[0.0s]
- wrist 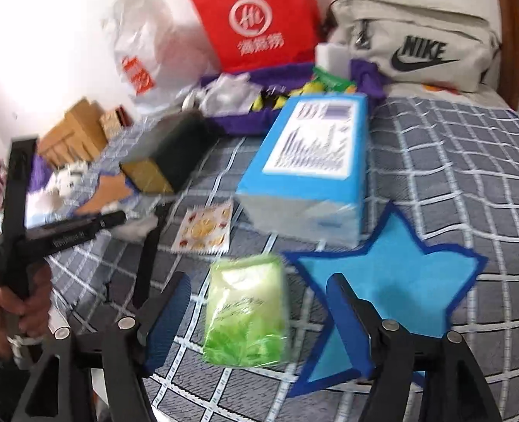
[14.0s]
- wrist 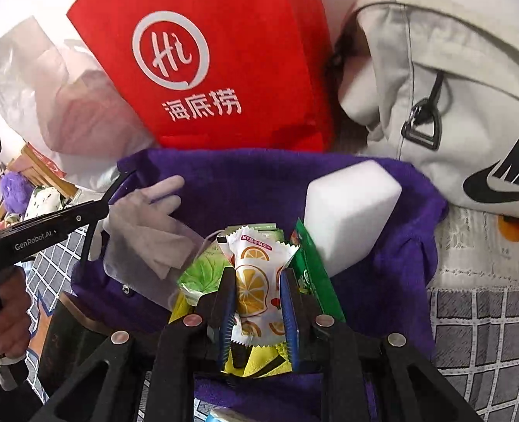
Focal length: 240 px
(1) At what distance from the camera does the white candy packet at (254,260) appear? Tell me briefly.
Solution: It's about 4.7 inches away.
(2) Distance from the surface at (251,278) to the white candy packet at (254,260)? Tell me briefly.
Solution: Close to 0.4 inches.
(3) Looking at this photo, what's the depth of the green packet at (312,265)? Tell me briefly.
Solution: Roughly 5.5 inches from the viewpoint.
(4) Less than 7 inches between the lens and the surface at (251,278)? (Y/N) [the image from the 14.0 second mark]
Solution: Y
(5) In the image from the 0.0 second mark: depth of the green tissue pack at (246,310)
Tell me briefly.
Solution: Its depth is about 5.0 inches.
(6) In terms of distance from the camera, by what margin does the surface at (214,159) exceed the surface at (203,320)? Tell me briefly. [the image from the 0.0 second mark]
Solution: 5.5 inches, approximately.
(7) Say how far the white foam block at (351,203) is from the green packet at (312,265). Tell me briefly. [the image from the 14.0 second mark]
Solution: roughly 1.9 inches
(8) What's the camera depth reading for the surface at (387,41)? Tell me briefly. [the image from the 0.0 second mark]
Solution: 11.6 inches or so.
